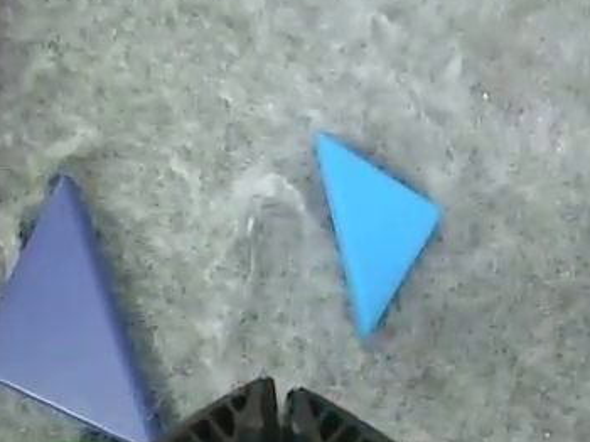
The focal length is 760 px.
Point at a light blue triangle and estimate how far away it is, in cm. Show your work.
Pixel: (375, 226)
Edge pixels: (335, 236), (440, 211)
Apparent size = √((440 - 335)² + (236 - 211)²) = 108 px
Real size ≈ 2.5 cm
Depth = focal length · real size / apparent size = 760 · 2.5 / 108 = 17.6 cm
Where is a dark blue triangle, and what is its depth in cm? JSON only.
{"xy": [69, 319], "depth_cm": 17.0}
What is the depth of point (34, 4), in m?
0.183
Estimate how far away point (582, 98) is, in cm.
18.7
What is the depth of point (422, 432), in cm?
18.0
